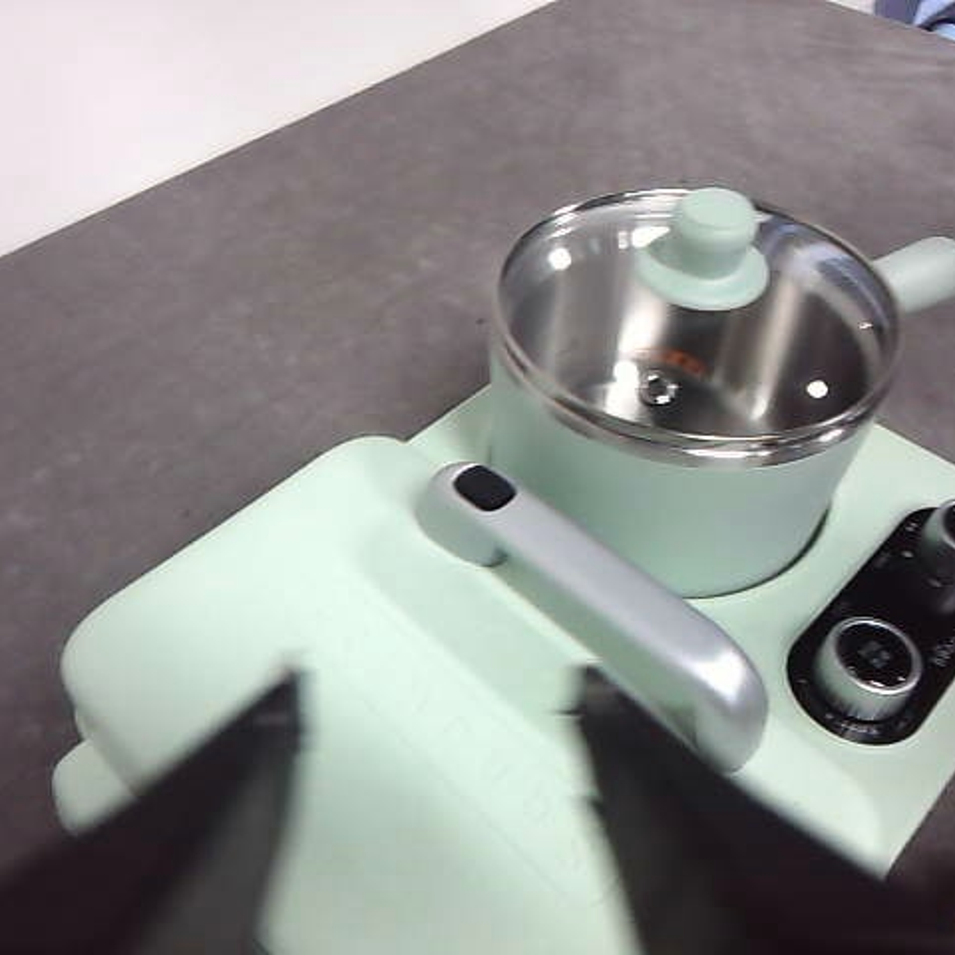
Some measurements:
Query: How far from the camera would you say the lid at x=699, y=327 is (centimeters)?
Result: 35.0 cm from the camera.
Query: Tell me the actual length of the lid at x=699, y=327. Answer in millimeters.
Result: Estimated 151 mm.
